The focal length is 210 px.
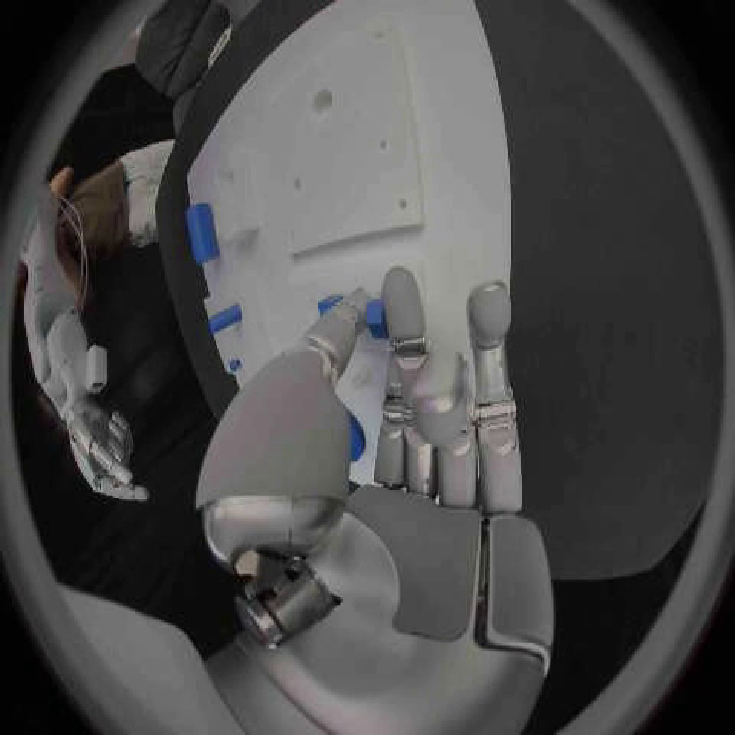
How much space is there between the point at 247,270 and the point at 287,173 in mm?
111

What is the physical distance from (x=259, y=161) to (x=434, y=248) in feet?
0.554

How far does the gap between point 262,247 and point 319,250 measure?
0.077 m

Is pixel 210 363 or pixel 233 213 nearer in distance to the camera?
pixel 233 213

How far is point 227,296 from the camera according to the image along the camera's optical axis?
0.735ft

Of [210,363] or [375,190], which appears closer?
[375,190]

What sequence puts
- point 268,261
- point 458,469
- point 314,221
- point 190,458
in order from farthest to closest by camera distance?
point 190,458 → point 268,261 → point 314,221 → point 458,469

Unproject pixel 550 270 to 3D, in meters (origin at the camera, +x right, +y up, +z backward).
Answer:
(0.100, 0.044, -0.084)

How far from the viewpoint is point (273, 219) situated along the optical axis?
15.6cm

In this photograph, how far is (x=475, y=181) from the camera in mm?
85

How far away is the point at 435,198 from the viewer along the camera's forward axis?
0.098 meters

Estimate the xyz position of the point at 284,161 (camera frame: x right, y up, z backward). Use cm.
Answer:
(-6.8, 13.0, -12.3)

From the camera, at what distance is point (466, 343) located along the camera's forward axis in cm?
12.2

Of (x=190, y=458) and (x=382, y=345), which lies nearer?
(x=382, y=345)

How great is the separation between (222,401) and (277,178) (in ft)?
1.755

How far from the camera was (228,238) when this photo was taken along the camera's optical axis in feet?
0.536

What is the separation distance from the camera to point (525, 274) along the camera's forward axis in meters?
0.093

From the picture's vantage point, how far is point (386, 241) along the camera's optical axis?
121 millimetres

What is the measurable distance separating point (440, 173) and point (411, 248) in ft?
0.131

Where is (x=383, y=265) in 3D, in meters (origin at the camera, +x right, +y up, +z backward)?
(0.008, 0.053, -0.127)

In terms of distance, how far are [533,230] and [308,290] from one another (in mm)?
159

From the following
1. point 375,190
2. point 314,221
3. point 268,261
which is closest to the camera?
point 375,190

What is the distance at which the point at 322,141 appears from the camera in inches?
4.09
